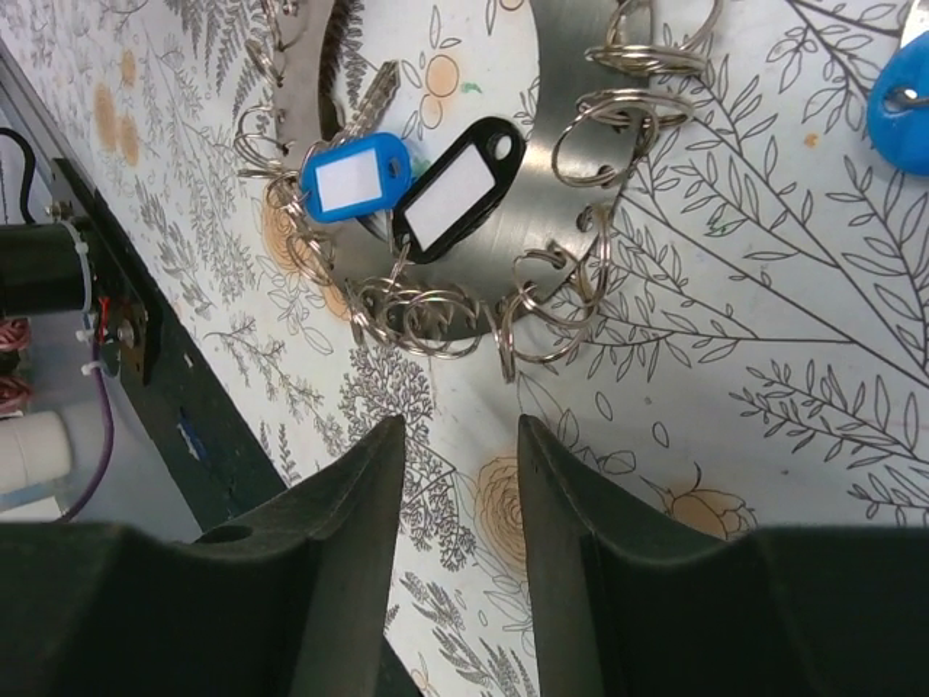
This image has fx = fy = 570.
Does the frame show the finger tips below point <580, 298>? Yes.
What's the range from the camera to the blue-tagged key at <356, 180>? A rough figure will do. 175 mm.
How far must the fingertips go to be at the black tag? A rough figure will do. 66 mm.
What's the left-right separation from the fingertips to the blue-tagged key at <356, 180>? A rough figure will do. Left by 32 mm.
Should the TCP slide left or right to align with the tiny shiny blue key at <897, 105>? Right.
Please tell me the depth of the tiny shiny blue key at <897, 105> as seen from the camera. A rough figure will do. 88 mm.
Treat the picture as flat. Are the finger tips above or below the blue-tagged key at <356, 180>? Below.
